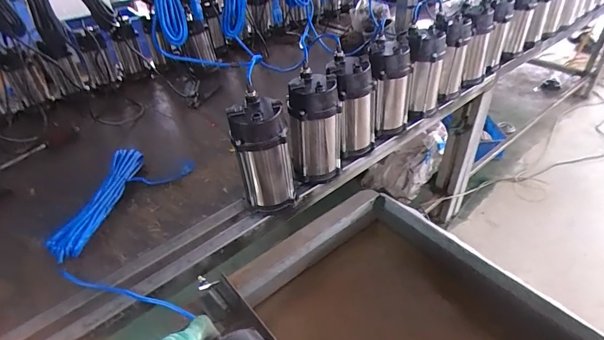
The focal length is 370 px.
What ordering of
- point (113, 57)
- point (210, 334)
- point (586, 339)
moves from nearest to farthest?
point (210, 334) → point (586, 339) → point (113, 57)

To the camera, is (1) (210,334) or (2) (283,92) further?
(2) (283,92)

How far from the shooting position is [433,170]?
5.668 feet

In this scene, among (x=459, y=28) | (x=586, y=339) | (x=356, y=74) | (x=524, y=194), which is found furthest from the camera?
(x=524, y=194)

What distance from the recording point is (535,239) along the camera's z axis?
5.526 ft

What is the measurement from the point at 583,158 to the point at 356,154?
5.652 feet

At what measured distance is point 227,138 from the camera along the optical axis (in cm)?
111.4

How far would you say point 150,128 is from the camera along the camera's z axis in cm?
125.2

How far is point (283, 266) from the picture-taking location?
774 mm

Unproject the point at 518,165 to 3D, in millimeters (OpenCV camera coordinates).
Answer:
(1217, -26, 2056)

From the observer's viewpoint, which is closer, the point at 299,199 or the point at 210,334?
the point at 210,334

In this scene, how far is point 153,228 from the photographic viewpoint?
85.4cm

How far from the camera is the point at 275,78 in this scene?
110.9cm

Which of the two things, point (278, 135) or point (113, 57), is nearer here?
point (278, 135)

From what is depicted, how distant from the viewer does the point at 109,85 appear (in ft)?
4.44

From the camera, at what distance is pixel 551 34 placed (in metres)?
1.50

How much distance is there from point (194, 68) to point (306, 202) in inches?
31.90

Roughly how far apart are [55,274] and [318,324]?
561mm

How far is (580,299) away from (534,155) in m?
0.88

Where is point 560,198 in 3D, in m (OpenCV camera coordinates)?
(1.284, 0.144, 1.815)

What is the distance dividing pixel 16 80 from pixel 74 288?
84.2cm

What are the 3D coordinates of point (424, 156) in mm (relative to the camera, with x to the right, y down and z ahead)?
(564, -61, 1683)

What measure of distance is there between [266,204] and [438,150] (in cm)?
111.5
